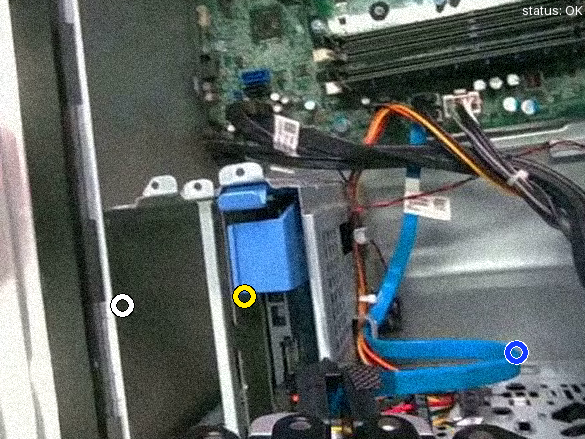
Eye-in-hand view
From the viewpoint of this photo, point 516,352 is 0.193 m away.
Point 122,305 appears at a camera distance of 0.241 m.
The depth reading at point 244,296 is 0.205 m.
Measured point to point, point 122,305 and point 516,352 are 0.164 m apart.
